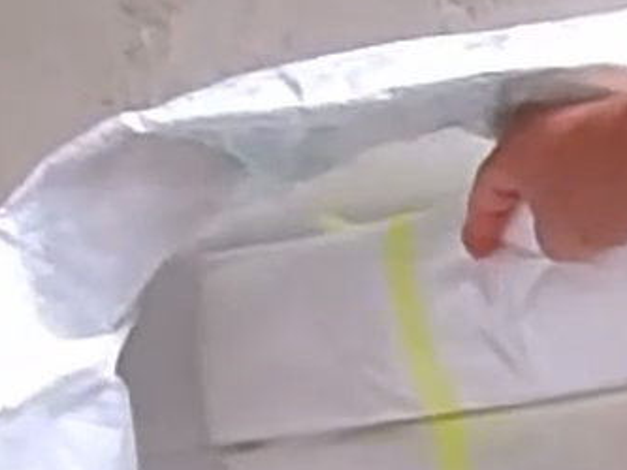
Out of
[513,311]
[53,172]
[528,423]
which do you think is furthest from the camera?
[528,423]

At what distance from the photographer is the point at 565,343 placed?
708 millimetres

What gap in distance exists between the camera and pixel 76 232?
614mm

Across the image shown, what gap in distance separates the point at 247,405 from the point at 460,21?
0.262 meters

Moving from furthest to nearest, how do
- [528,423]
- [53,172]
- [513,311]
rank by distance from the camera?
[528,423], [513,311], [53,172]

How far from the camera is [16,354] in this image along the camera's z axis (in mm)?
595

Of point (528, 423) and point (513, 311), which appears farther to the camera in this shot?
point (528, 423)

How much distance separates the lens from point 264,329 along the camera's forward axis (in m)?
0.788

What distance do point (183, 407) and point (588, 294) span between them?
8.78 inches

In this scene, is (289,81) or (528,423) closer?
(289,81)

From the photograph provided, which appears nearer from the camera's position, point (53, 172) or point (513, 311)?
point (53, 172)

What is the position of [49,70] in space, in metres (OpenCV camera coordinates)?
(-0.153, -0.095, 0.895)

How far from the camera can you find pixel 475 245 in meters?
0.711

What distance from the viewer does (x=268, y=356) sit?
2.585ft

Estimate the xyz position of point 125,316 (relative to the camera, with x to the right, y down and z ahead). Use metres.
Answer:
(-0.077, 0.034, 0.624)

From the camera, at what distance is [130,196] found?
24.62 inches

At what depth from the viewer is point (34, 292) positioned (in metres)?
0.605

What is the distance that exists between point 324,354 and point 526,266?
0.464 ft

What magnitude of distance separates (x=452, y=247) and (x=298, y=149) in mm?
112

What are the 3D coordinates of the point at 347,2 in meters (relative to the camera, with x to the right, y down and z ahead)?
(0.020, -0.134, 0.881)

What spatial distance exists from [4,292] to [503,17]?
39.3 cm

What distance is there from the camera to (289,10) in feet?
2.873

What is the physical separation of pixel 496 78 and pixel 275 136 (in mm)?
95
